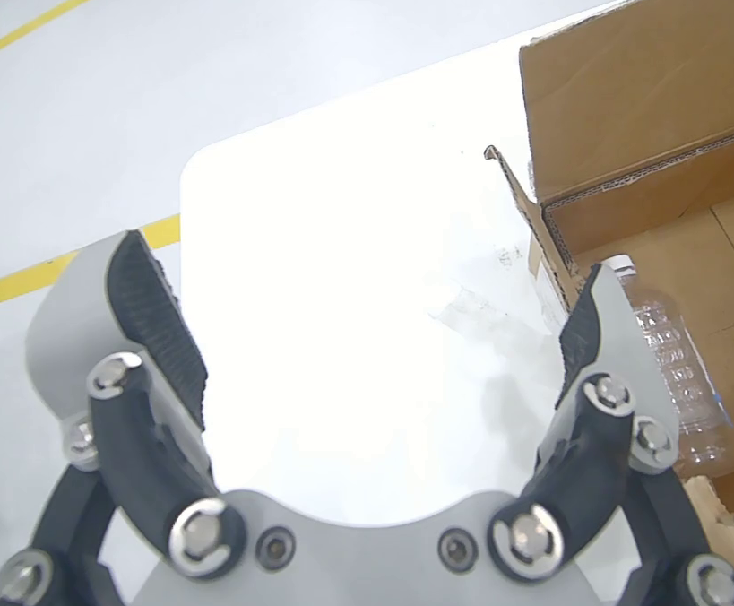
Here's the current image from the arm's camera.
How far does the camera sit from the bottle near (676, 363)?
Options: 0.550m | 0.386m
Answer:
0.386m
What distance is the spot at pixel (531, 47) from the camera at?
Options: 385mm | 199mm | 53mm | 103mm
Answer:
199mm
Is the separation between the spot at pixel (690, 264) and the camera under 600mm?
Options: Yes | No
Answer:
Yes
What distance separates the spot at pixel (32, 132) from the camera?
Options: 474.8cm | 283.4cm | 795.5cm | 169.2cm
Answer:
169.2cm
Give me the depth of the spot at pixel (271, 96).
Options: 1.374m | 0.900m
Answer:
1.374m
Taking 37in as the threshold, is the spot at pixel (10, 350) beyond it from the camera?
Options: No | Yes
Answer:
Yes
